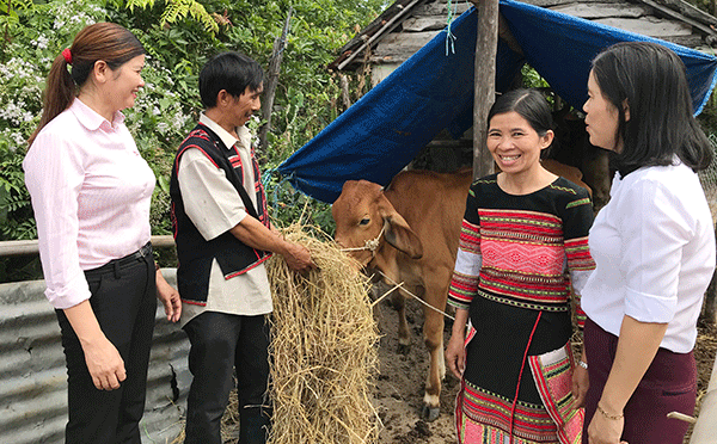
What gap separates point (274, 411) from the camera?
270 cm

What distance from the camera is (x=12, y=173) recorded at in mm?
3021

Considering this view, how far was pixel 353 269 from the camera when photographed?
9.77 feet

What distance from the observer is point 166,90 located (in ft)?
14.4

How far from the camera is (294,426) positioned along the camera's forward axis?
8.95 ft

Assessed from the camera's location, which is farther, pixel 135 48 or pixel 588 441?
pixel 135 48

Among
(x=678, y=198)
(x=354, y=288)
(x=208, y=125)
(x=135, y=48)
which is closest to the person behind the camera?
(x=678, y=198)

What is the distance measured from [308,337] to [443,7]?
153 inches

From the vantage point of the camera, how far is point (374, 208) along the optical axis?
12.2 ft

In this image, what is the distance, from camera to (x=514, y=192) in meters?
2.06

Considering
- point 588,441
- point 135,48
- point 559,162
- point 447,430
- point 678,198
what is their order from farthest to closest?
point 559,162, point 447,430, point 135,48, point 588,441, point 678,198

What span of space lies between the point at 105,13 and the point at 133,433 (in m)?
3.44

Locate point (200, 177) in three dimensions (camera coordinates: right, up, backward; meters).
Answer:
(-0.63, 0.18, -2.23)

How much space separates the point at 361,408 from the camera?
291 centimetres

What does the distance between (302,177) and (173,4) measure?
2.26 metres

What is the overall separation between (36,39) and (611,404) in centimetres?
430

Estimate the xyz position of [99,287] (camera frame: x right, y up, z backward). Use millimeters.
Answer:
(-841, -212, -1813)

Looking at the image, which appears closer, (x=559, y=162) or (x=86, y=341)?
(x=86, y=341)

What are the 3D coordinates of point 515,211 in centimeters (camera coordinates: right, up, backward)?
(57, 4, -203)

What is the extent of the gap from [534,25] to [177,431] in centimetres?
323

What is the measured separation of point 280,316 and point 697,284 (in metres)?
1.83

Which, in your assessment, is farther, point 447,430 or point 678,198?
point 447,430

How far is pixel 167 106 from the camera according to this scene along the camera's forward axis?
4.06m
